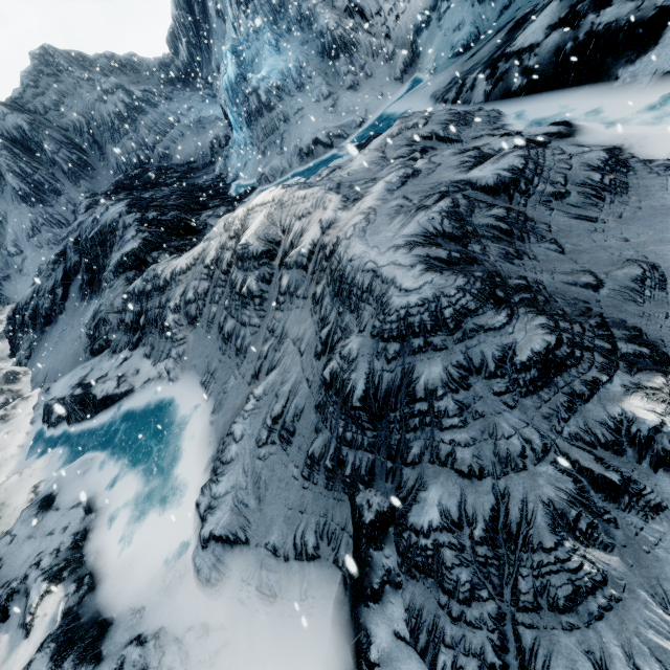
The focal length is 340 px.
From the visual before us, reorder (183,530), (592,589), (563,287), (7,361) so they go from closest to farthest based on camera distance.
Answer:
(592,589) < (563,287) < (183,530) < (7,361)

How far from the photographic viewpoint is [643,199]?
3.60m

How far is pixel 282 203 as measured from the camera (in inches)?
245

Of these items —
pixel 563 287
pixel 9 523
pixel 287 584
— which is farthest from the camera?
pixel 9 523

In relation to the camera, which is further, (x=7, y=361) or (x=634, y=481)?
(x=7, y=361)

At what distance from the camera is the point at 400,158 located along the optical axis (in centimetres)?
685

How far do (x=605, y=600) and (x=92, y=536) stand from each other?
656 centimetres

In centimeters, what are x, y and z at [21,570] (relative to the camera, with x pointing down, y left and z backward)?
(374, 499, -533)

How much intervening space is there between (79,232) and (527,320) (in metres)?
20.1

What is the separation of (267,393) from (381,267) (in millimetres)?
2318

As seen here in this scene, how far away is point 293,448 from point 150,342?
6471 millimetres

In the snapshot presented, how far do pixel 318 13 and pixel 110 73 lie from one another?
2707cm

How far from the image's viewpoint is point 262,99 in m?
13.2

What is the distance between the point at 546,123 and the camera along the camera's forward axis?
6.45 metres

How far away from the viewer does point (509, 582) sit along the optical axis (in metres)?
2.20

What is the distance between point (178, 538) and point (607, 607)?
4697mm

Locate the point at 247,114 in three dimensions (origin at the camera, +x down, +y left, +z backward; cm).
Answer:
(-999, 396, -1518)

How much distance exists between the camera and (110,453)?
692 centimetres

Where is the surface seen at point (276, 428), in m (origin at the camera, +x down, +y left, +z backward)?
(1.15, 0.71, -4.10)

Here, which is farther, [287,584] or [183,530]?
[183,530]

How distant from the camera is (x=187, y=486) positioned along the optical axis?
5148 millimetres

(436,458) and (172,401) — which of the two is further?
(172,401)

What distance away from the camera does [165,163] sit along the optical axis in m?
24.0
